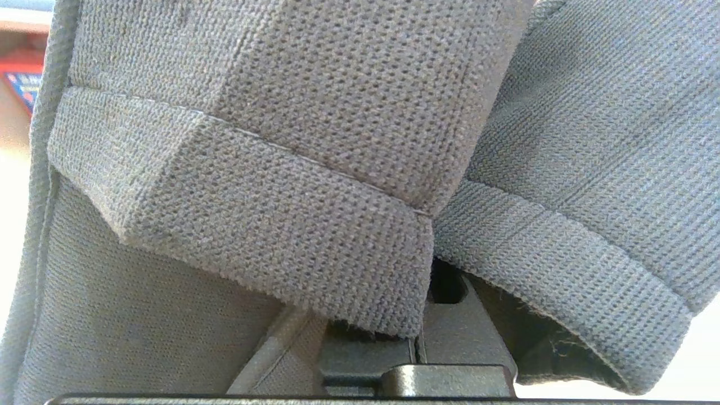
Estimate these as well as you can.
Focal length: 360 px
Q1. Is pixel column 28, row 18 in excess of 900 millimeters from the lens? (Y/N)
A1. N

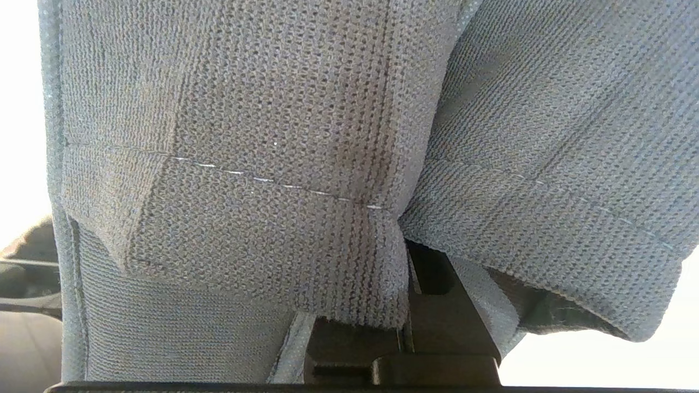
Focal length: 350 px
Q2. Is pixel column 130, row 359 in excess of 200 millimeters from the lens? (Y/N)
A2. N

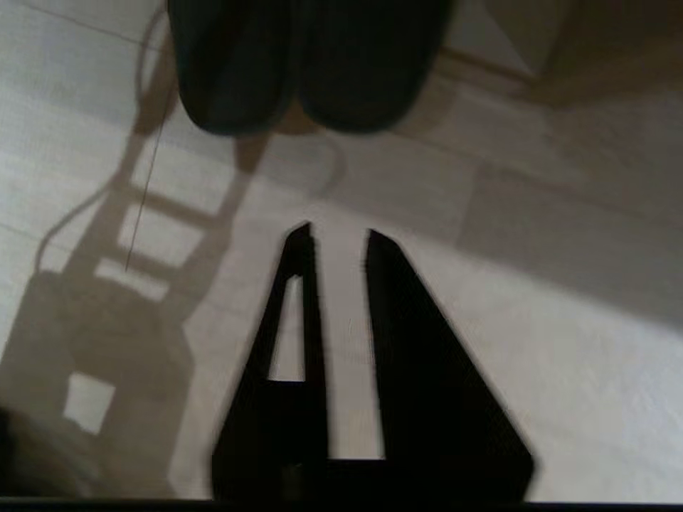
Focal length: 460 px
Q3. Is the slippers @ column 303, row 63 in excess of 700 millimeters from the lens? (Y/N)
A3. N

